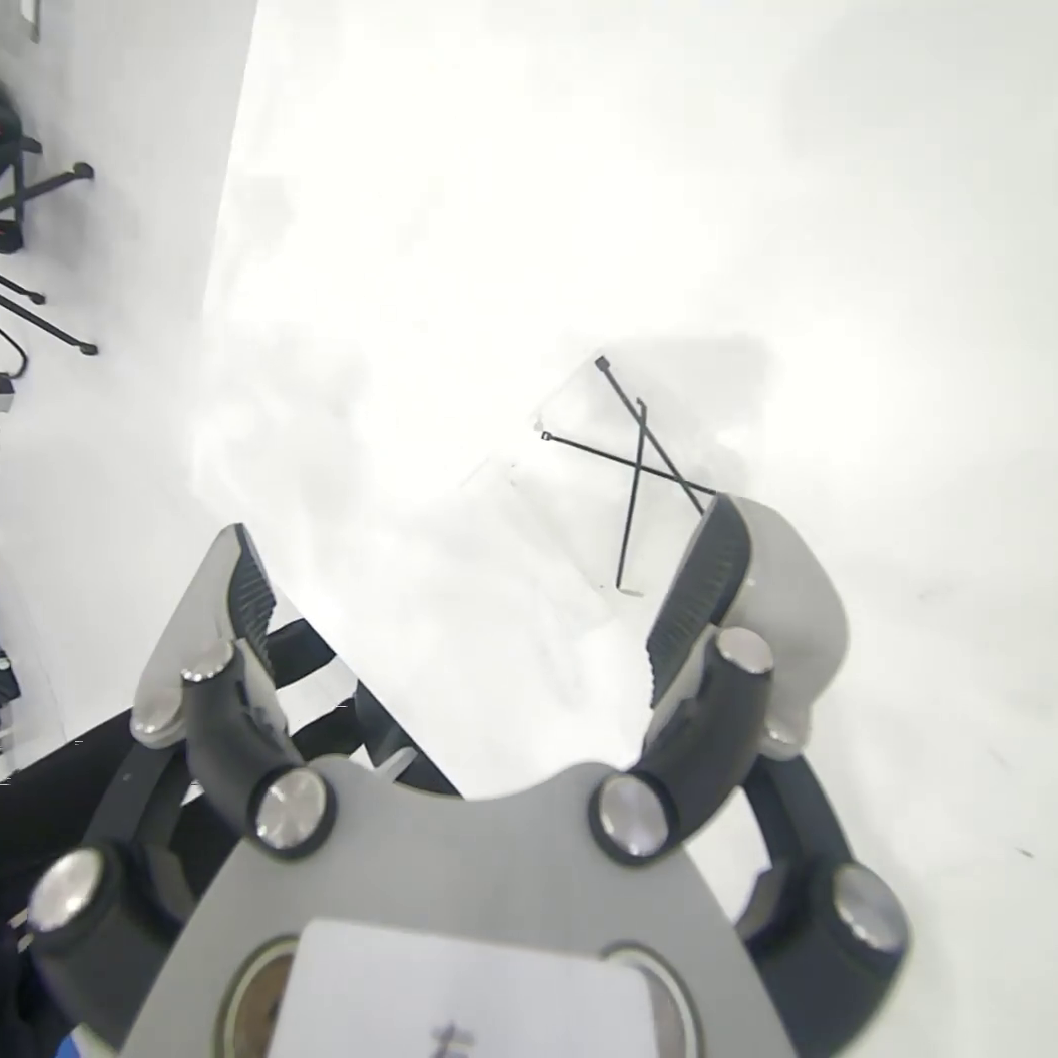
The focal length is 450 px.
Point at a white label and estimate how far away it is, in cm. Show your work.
Position in the image: (368, 990)
Edge pixels: (287, 988), (647, 988)
Size in pixels = 647 - 287 = 360 px
True size ≈ 3.7 cm
Distance from the camera = focal length × true size / size in pixels = 450 × 3.7 / 360 = 4.6 cm
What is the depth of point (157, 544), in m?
1.941
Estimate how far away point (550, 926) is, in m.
0.050
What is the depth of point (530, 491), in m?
0.242
